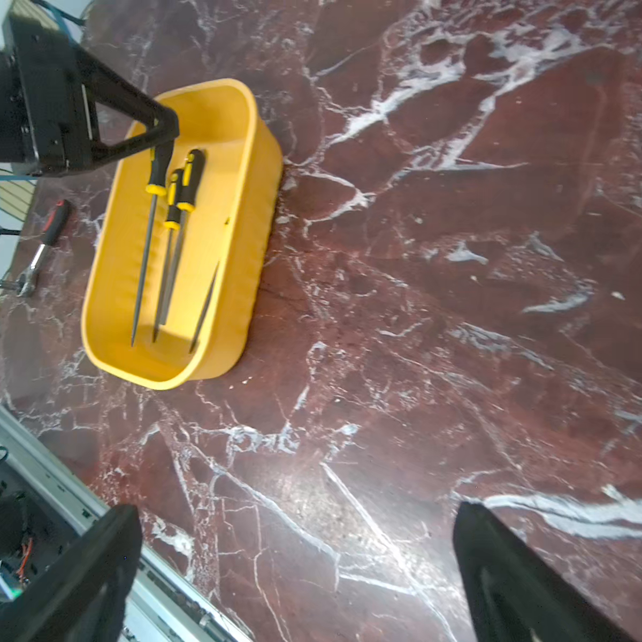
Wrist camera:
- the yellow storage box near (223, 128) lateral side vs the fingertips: Left
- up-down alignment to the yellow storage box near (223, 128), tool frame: 3.3 inches up
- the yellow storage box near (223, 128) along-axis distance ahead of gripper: 13.1 inches
